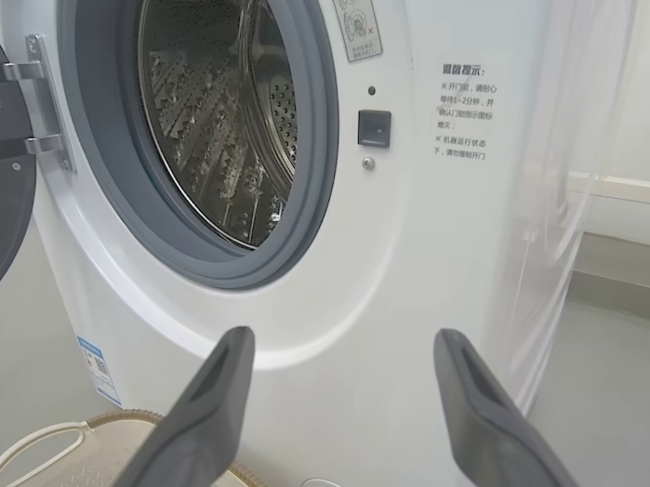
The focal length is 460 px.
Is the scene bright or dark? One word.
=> Bright
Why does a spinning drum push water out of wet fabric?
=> The drum wall keeps the fabric moving in a circle, while the water escapes through the holes because nothing holds it on that path.
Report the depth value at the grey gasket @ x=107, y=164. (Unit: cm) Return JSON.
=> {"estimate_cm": 50.9}
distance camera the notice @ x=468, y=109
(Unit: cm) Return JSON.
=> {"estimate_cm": 25.0}
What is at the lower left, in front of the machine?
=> A beige basket with a handle
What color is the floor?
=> Grey
